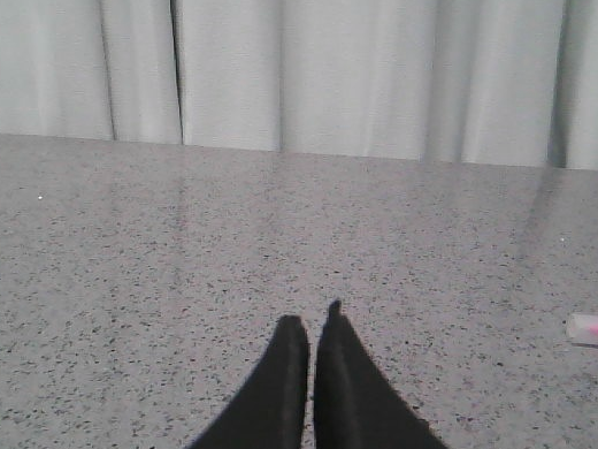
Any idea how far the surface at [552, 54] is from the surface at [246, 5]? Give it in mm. roughly 322 millimeters
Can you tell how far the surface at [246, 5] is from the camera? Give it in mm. Approximately 564 millimeters.
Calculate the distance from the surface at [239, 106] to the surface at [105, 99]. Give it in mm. Around 146 millimeters, point to point.
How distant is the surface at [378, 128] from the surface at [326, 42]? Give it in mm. About 108 millimeters.
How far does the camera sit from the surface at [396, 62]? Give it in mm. The depth is 563 millimeters.
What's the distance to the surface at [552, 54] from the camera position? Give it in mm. I'd estimate 584 millimeters.
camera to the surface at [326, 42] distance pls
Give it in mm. I'd estimate 595 millimeters.
